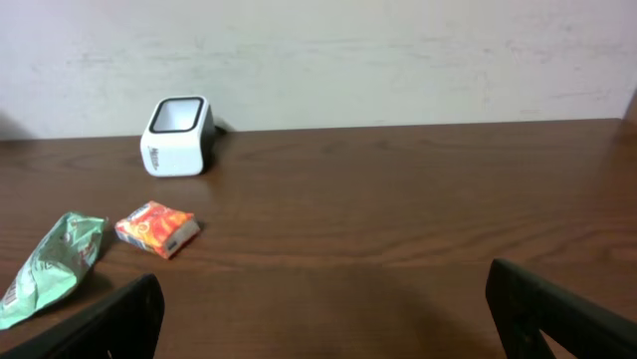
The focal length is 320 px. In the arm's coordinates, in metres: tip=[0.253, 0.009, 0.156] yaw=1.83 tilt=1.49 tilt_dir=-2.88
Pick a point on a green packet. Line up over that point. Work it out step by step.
Green packet: pixel (50, 263)
Going straight down, the gripper lands: below the image
Gap right in the image: about -0.236 m
Gap up in the image: about 0.139 m
Image right, in the arm's axes = (cos(yaw), sin(yaw)) = (cos(1.83), sin(1.83)) = (-0.256, 0.967)
Image up, in the arm's axes = (-sin(yaw), cos(yaw)) = (-0.967, -0.256)
Move = gap right * image right + gap up * image up = -0.236 * (-0.256, 0.967) + 0.139 * (-0.967, -0.256) = (-0.074, -0.264) m
New position = tip + move = (0.253, 0.009) + (-0.074, -0.264) = (0.179, -0.255) m
Length of the move = sqrt((-0.074)^2 + (-0.264)^2) = 0.274 m
Lined up before the move (within 0.02 m)? 0.274 >= 0.02, so no
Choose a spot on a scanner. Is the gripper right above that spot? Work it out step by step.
Scanner: pixel (180, 136)
Going straight down, the gripper lands: below the image
Gap right in the image: about -0.198 m
Gap up in the image: about 0.362 m
Image right, in the arm's axes = (cos(yaw), sin(yaw)) = (cos(1.83), sin(1.83)) = (-0.256, 0.967)
Image up, in the arm's axes = (-sin(yaw), cos(yaw)) = (-0.967, -0.256)
Move = gap right * image right + gap up * image up = -0.198 * (-0.256, 0.967) + 0.362 * (-0.967, -0.256) = (-0.299, -0.284) m
New position = tip + move = (0.253, 0.009) + (-0.299, -0.284) = (-0.046, -0.275) m
Length of the move = sqrt((-0.299)^2 + (-0.284)^2) = 0.412 m
Lined up (within 0.02 m)? 0.412 >= 0.02, so no
